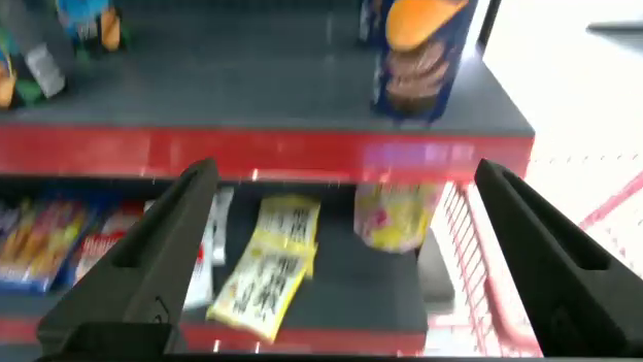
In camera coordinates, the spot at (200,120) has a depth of 28.0 cm.
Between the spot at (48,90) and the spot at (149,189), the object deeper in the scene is the spot at (149,189).
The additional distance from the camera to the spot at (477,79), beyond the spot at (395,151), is 5.1 cm.
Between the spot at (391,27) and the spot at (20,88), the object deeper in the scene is the spot at (20,88).
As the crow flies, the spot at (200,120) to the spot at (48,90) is 14.5 cm.
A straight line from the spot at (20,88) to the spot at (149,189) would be 54.7 cm long.
